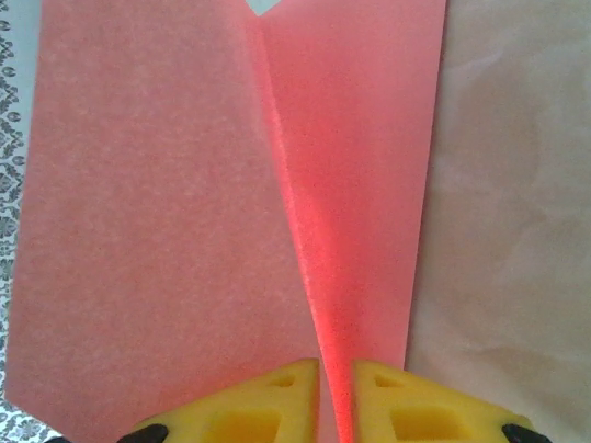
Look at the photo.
Input: Is the creased pink paper seen at column 203, row 225 leftwards compared to the claw? Answer yes or no.
Output: yes
Input: In the camera's picture, would you move the gripper up or down to point at the creased pink paper seen at column 203, row 225?
Output: up
Input: How far is it, along the gripper's heading, from the fingertips to the creased pink paper seen at column 203, row 225? A rough figure will do. Don't use digits.
Output: fifteen millimetres
